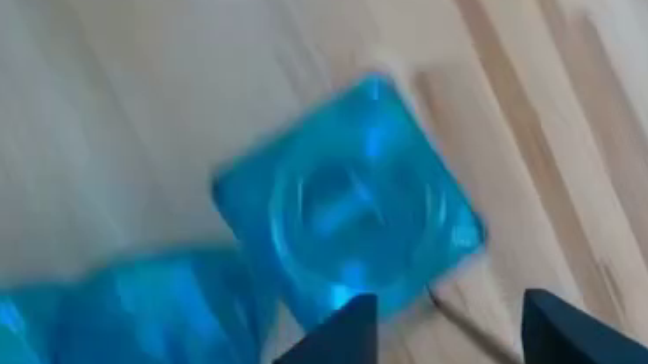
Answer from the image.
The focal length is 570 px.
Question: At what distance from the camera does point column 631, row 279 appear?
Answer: Maybe 31.0 cm.

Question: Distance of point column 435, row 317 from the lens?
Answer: Estimated at 30.8 cm.

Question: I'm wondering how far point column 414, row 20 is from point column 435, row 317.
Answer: I get 16.6 cm.

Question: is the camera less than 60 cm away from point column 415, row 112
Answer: Yep.

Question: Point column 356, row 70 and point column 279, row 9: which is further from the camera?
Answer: That's point column 356, row 70.

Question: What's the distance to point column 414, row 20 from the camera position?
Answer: Close to 31.8 cm.

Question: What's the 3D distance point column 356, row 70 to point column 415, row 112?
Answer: My estimate is 4.0 cm.

